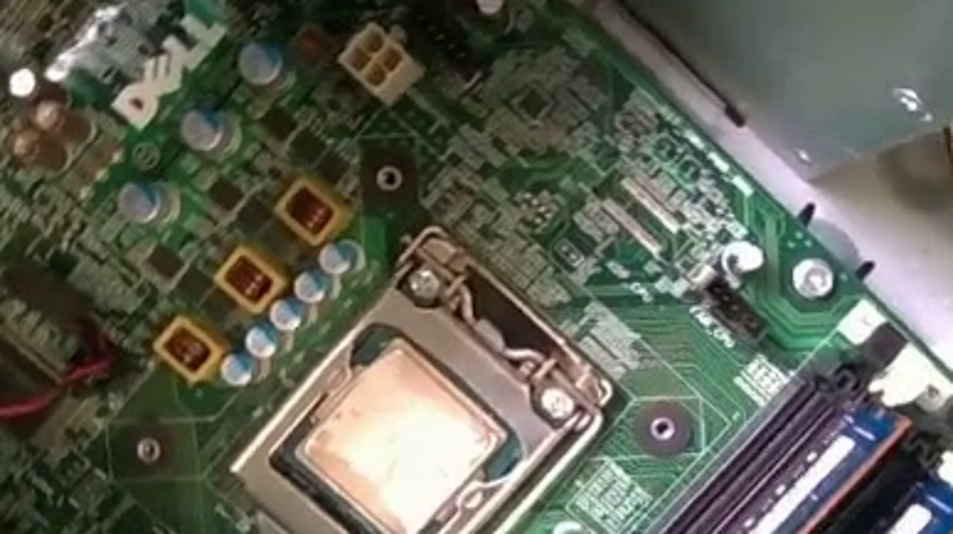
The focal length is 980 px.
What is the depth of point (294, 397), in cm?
19.6
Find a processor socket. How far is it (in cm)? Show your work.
Position in the image: (412, 451)
Edge pixels: (323, 360), (515, 518)
Span in pixels = sqrt((515 - 323)^2 + (518 - 360)^2) = 249 px
True span: about 5.0 cm
Depth = focal length * true span / span in pixels = 980 * 5.0 / 249 = 19.7 cm
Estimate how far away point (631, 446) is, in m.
0.203
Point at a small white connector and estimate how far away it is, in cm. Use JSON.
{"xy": [385, 70], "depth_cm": 18.2}
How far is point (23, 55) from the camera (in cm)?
19.1
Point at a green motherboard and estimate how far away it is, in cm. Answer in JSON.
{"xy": [301, 163], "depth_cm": 19.4}
